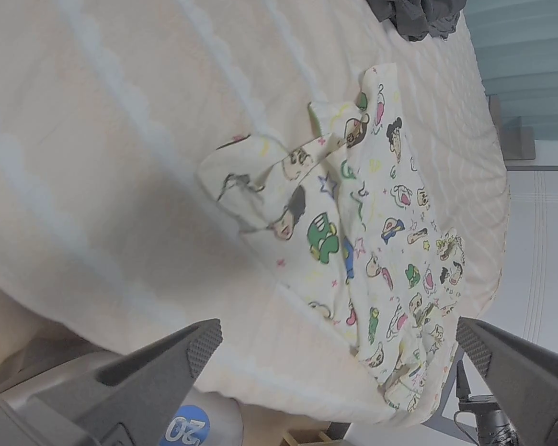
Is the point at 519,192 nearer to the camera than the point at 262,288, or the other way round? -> the point at 262,288
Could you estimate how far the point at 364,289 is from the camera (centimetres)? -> ~25.7cm
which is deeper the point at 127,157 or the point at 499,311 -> the point at 499,311
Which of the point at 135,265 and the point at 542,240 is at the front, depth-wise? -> the point at 135,265
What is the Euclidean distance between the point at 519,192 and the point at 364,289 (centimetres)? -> ~139.0cm
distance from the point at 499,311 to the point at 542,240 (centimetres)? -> ~42.1cm
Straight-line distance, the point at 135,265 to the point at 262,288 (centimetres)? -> ~9.9cm
